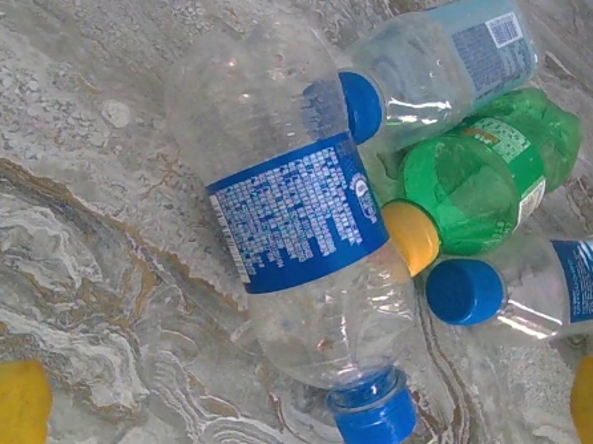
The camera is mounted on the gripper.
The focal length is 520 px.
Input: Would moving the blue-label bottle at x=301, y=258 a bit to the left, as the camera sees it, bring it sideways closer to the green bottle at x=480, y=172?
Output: no
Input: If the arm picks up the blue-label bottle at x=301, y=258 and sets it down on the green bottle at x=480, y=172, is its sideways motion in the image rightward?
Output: yes
